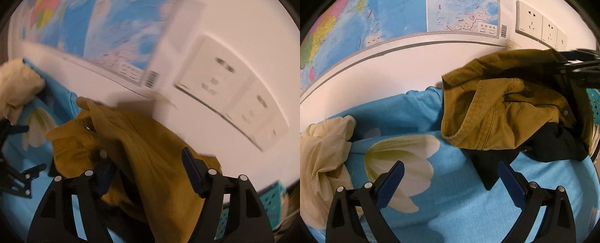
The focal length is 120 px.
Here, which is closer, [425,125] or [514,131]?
[514,131]

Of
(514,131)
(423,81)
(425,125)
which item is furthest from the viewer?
(425,125)

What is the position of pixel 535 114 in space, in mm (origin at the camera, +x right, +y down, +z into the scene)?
(116, -18, 126)

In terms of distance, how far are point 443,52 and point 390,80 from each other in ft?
0.33

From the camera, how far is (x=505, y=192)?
121 mm

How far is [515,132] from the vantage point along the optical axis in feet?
0.43

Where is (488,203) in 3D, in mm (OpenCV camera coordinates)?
(47, 93, 114)

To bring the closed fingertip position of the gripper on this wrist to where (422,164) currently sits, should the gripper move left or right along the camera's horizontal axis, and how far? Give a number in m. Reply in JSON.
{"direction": "left", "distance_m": 0.039}

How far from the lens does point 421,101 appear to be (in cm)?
20.3

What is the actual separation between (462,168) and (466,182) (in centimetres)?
2.0

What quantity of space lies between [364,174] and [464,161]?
0.515 feet

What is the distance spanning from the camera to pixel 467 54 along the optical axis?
16.6 cm

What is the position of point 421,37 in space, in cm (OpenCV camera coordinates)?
(-4.3, -13.5, 12.9)

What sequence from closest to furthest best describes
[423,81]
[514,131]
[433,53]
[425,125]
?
[514,131]
[433,53]
[423,81]
[425,125]

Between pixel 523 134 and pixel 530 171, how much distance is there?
0.07m

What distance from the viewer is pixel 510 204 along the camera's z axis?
10.9 centimetres

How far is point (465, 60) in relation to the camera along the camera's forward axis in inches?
6.89

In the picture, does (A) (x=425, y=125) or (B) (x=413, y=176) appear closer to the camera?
(B) (x=413, y=176)

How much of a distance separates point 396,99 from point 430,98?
0.07 m

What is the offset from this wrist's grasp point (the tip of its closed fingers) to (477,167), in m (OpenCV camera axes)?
(0.037, 0.020, 0.022)

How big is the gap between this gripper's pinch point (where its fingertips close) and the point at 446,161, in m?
0.03

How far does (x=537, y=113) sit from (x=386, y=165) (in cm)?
23.0

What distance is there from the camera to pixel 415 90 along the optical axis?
0.652ft

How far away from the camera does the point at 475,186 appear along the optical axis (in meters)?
0.13

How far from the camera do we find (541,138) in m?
0.13

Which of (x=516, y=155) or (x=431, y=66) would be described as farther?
(x=431, y=66)

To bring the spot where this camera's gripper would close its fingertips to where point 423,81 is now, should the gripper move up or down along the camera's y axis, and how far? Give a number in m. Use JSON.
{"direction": "up", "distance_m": 0.118}
